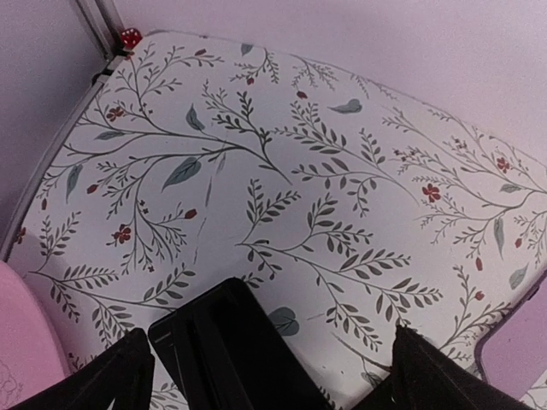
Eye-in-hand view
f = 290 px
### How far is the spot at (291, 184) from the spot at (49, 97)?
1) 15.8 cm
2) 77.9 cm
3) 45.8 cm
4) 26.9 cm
4) 26.9 cm

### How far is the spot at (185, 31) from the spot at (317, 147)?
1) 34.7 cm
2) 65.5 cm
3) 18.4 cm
3) 18.4 cm

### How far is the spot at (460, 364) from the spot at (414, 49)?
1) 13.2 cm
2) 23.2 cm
2) 23.2 cm

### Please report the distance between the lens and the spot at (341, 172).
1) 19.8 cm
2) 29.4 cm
1) 19.8 cm

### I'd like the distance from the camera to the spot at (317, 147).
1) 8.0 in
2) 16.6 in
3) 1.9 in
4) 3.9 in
1) 8.0 in

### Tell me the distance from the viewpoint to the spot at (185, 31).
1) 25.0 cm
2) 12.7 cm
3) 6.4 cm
1) 25.0 cm

